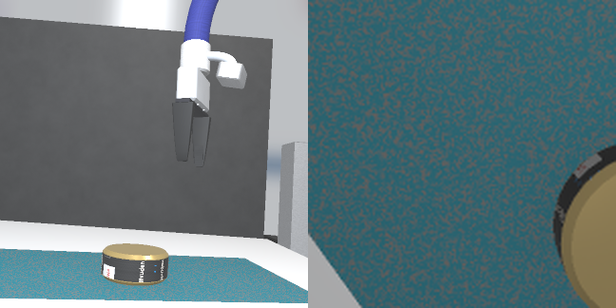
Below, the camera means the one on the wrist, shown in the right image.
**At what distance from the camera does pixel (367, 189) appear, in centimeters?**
28.2 centimeters

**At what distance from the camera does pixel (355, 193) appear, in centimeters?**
28.2 centimeters

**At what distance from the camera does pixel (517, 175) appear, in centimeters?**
27.8 centimeters

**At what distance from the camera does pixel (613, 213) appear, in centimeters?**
24.4 centimeters

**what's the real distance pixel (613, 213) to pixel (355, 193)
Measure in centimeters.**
12.7 centimeters

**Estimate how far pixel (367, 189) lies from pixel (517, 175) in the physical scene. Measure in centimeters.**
7.6 centimeters

